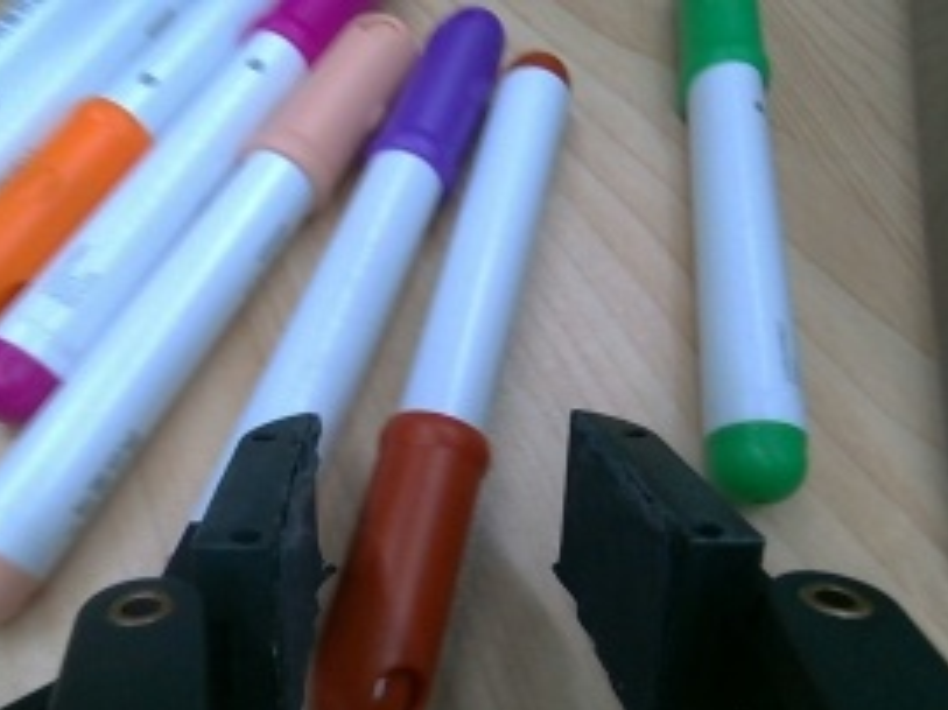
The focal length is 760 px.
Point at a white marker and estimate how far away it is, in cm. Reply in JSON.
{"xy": [43, 491], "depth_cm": 10.8}
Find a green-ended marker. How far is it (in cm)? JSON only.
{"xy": [750, 334], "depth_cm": 12.2}
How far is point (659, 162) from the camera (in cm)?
15.8
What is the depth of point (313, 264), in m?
0.14
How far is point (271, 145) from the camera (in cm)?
13.7
